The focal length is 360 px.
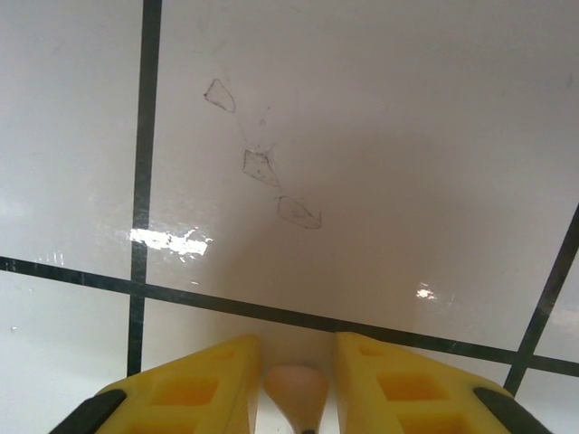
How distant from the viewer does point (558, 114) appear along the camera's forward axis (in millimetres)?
73

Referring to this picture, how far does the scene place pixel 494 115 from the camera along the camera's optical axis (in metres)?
0.07

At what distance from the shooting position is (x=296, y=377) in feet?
0.30

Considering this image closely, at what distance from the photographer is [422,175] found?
0.08 m

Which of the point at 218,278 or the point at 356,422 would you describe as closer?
the point at 356,422

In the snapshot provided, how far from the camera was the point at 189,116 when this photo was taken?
0.08 metres

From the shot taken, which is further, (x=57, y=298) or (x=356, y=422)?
(x=57, y=298)

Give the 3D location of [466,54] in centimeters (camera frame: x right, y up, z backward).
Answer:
(3.6, 3.3, -7.1)

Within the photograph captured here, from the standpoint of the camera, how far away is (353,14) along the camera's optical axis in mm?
71

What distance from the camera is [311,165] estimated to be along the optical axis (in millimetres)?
80

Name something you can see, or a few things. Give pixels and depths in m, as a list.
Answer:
- pink earbud (296, 388): 0.091 m

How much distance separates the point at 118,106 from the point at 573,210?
0.10 meters

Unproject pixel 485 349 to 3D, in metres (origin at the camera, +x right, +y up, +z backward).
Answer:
(0.050, -0.033, -0.090)

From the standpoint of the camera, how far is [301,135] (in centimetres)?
7.8

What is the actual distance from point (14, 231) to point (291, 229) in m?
0.07

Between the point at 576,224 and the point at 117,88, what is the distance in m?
0.11

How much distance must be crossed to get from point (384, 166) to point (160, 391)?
0.06m
